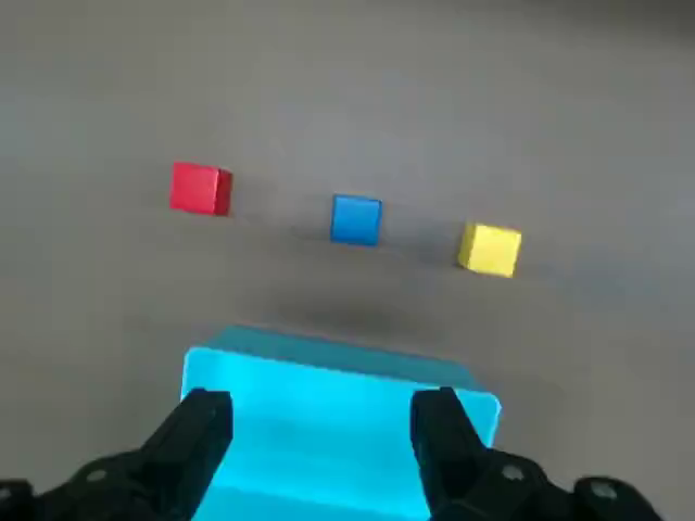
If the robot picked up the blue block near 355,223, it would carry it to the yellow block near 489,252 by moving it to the right in the frame.
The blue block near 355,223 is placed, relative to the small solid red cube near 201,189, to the right in this shot.
